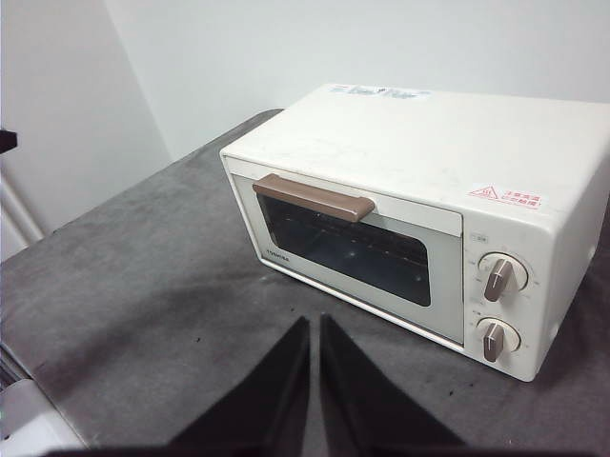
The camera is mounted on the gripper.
For this image, determine the depth of the point at (153, 146).
Answer: 166 cm
Camera-to-point at (233, 280) range?
Answer: 62 cm
The point at (475, 254) — depth?
Answer: 34 cm
Depth order question: does the point at (93, 160) come after the point at (512, 150) going away from the camera?
Answer: yes
What's the length of the vector from the point at (512, 150) to the point at (475, 254)?
Answer: 10 cm
Find the distance between the point at (240, 98) and the camera.
Answer: 118 cm
Let me know the depth of the point at (489, 429).
Answer: 39 cm
